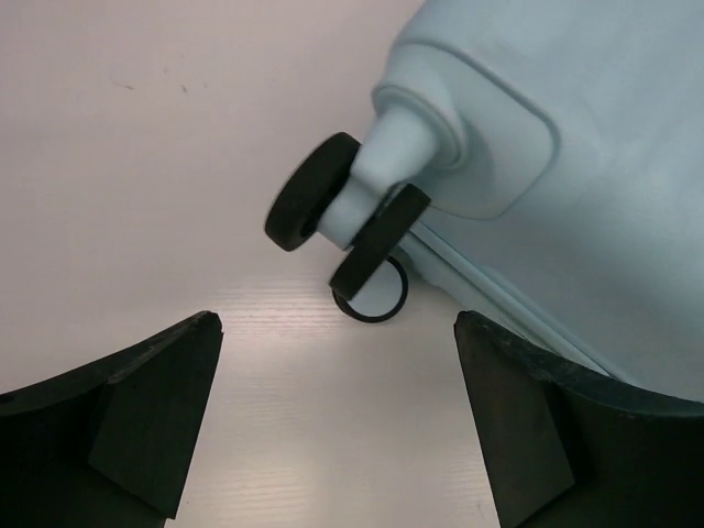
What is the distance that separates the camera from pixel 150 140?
0.384 m

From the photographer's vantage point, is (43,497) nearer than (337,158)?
Yes

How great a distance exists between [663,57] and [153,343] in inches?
7.75

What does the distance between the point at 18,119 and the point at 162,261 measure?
0.191 metres

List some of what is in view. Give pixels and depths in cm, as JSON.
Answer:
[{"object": "luggage", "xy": [550, 165], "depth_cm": 15.3}, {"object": "black caster wheel", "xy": [314, 208], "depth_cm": 17.5}]

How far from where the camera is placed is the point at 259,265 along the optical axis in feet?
1.211

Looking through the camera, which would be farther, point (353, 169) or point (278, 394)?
point (278, 394)

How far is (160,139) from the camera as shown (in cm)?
38.4

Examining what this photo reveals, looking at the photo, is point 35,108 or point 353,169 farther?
point 35,108

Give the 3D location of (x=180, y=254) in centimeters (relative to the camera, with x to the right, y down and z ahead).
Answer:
(-15.0, -1.3, 36.9)

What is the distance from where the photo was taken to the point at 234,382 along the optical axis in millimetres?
355

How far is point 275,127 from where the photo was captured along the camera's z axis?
38.7cm

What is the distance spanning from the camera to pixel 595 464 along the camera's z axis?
0.215 feet

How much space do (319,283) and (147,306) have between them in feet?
0.481

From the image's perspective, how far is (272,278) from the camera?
0.368 meters

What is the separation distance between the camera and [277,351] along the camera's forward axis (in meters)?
0.360

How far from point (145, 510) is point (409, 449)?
28.5cm

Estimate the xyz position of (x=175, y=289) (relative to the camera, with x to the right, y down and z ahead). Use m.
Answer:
(-0.153, 0.017, 0.365)
